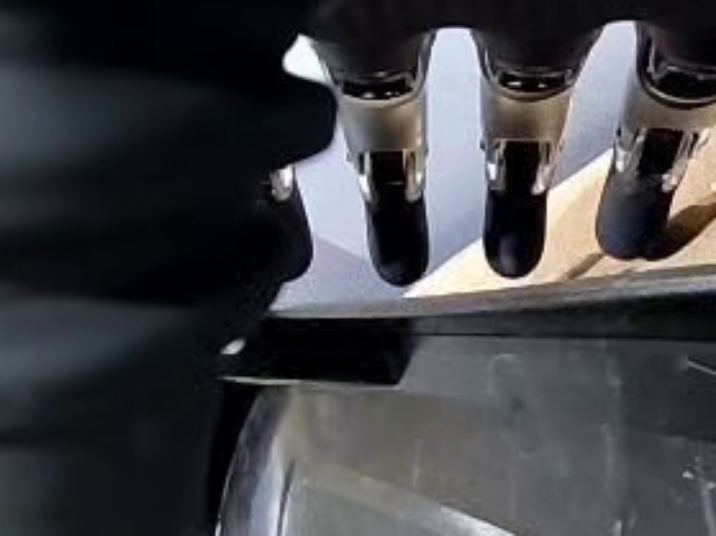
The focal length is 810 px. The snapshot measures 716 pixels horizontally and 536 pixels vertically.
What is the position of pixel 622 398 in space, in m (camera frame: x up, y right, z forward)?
(-0.022, 0.046, 0.135)

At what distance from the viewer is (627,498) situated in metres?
0.129

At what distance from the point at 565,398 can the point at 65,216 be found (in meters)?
0.111

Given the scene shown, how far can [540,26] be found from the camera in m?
0.086

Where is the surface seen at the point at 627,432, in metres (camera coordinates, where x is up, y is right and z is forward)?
(-0.028, 0.046, 0.132)

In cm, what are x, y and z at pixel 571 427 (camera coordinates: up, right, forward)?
(-2.9, 3.9, 14.4)

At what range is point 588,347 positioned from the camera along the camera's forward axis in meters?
0.144

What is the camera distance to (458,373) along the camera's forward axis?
173 mm

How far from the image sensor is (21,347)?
0.181 ft

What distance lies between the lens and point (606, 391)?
13.8 centimetres

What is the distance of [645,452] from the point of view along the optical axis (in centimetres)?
12.9

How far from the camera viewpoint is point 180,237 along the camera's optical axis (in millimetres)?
59

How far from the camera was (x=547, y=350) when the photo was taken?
15.2 cm
